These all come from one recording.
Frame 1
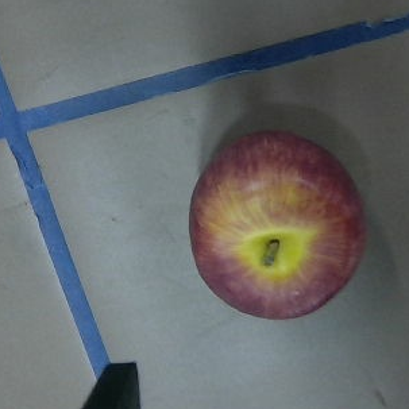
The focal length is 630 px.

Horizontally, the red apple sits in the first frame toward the right.
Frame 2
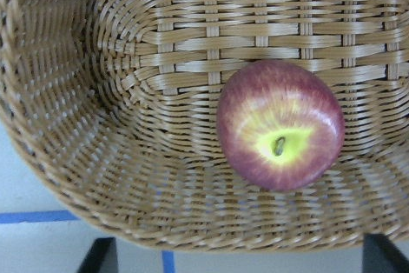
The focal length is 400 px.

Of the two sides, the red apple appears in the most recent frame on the right.
